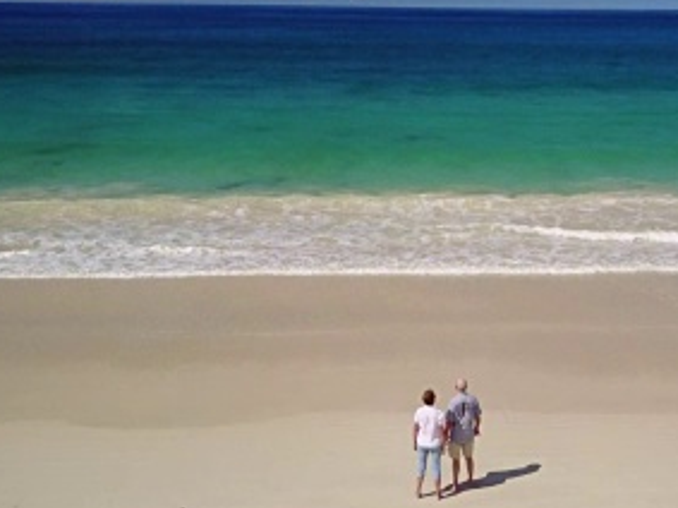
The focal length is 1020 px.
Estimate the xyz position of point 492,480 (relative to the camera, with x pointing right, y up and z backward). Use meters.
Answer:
(1.51, -2.24, -9.99)

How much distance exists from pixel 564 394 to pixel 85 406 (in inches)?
221

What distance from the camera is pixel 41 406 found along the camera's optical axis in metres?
12.5

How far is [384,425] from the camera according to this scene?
11516mm

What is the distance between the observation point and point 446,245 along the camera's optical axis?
19.2 m

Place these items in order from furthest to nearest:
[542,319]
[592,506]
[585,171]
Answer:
1. [585,171]
2. [542,319]
3. [592,506]

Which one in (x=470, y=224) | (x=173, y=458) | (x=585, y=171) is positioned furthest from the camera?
(x=585, y=171)

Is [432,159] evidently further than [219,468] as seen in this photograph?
Yes

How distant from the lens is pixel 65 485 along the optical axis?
10.4 m

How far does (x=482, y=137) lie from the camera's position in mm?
31696

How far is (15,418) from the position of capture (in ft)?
40.2

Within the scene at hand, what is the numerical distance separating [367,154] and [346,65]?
1384 inches

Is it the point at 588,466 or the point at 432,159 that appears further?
the point at 432,159

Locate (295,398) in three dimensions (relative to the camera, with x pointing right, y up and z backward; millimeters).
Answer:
(-489, -1727, -12431)

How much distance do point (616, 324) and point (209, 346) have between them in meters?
5.73

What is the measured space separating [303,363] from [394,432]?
99.7 inches

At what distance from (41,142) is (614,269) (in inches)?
784

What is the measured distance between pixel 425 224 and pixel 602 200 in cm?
456

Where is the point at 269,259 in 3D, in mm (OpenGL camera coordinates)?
(-1185, -104, -18476)

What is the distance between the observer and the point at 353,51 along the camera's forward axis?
3107 inches

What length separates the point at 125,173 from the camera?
26601 millimetres

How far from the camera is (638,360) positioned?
1305cm

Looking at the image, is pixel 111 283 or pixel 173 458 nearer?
pixel 173 458
